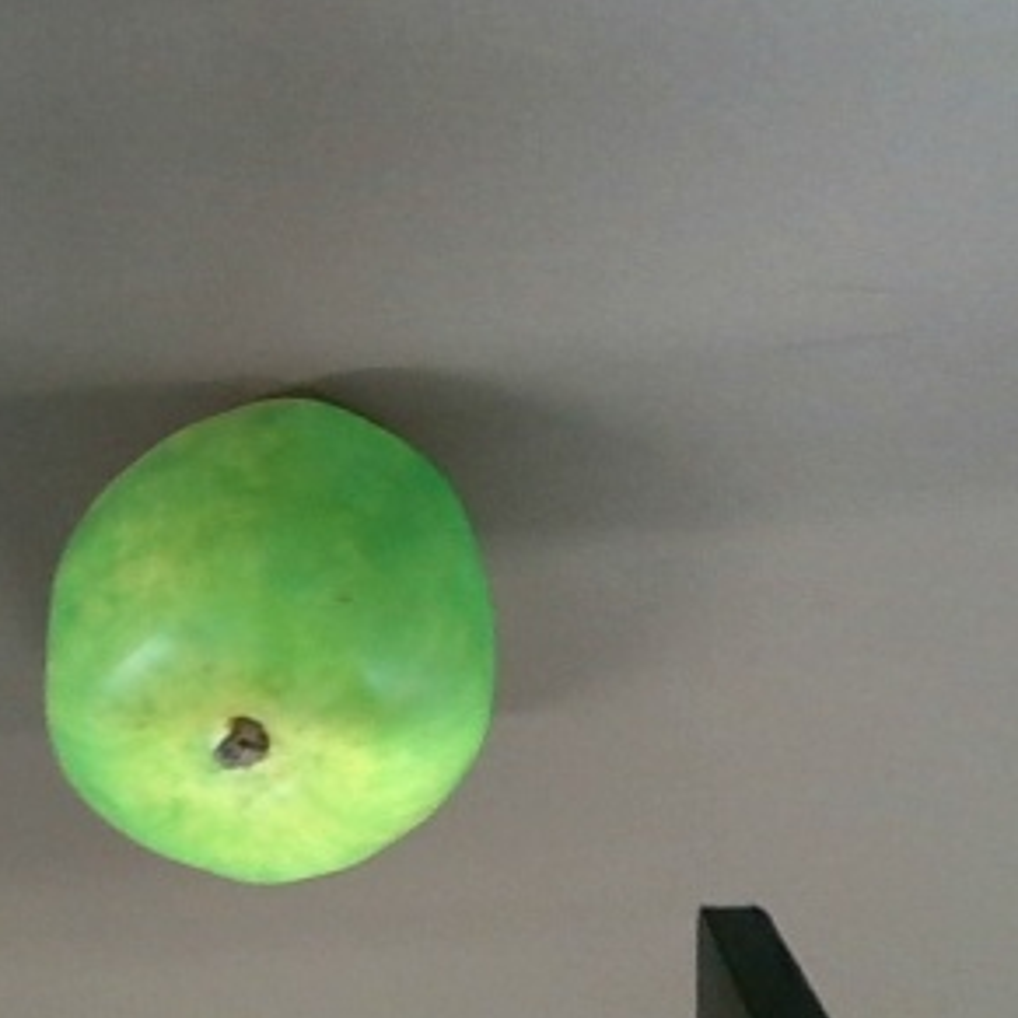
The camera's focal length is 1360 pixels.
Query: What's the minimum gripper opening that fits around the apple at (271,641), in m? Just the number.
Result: 0.075
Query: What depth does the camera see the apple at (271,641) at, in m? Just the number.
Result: 0.208
